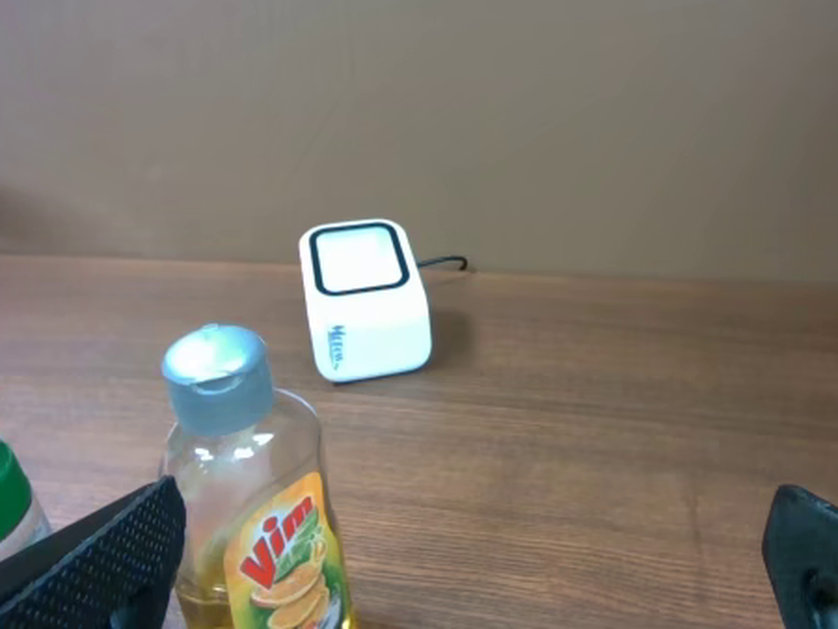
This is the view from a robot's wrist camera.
Looking at the image, is the white barcode scanner seen at [362, 283] situated on the gripper's left or right?
Left
How far does the hand need to go straight ahead to be even with the white barcode scanner seen at [362, 283] in m?
0.353 metres
